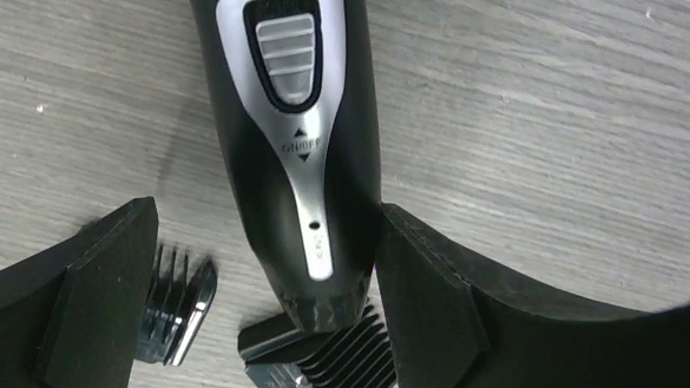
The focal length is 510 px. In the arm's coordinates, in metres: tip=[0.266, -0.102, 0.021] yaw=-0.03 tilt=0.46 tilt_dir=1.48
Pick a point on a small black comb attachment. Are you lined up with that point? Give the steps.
Small black comb attachment: at (178, 297)
Where the gripper would land: (260, 213)
Offset right in the image ≈ -0.027 m
Offset up in the image ≈ -0.035 m
Image right, in the arm's axes = (cos(yaw), sin(yaw)) = (cos(-0.03), sin(-0.03)) = (1.000, -0.030)
Image up, in the arm's axes = (-sin(yaw), cos(yaw)) = (0.030, 1.000)
Move = offset right · image right + offset up · image up = -0.027 · (1.000, -0.030) + (-0.035) · (0.030, 1.000) = (-0.028, -0.034) m
Target = tip + move = (0.266, -0.102) + (-0.028, -0.034) = (0.238, -0.136) m
Length of the move = √((-0.028)² + (-0.034)²) = 0.044 m
Lined up (within 0.02 m)? 0.044 ≥ 0.02, so no
